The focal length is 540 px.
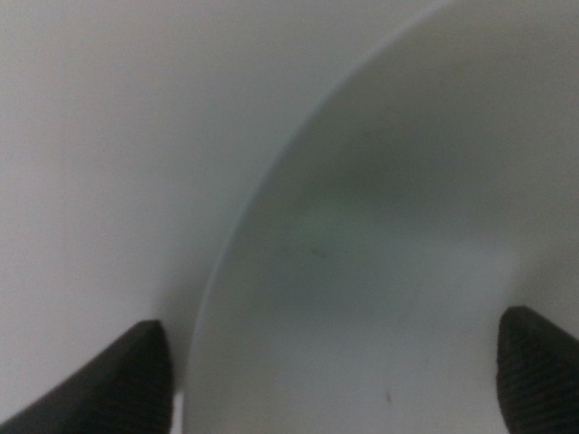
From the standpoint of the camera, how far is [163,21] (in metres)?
0.12

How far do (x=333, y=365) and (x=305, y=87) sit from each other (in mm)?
61

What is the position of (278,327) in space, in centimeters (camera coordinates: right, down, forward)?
(-0.2, 2.4, 11.7)

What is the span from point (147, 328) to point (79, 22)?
0.07 meters

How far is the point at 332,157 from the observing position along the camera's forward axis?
11.2 centimetres

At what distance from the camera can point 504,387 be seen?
113mm

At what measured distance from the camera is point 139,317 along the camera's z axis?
0.404 ft

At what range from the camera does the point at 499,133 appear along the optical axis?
0.374ft

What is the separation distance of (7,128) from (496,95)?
0.10 meters

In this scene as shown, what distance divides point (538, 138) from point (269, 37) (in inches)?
2.41

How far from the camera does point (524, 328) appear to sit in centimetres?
10.2

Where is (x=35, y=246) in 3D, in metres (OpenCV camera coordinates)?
(-0.054, 0.006, 0.122)

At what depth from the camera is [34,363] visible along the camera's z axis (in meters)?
0.12

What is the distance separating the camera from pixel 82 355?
0.12m

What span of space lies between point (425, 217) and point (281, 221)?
0.101ft

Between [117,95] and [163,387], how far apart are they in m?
0.06

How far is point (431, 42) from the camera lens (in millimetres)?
110

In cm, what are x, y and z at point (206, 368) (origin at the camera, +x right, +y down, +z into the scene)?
(-1.8, 3.2, 11.8)
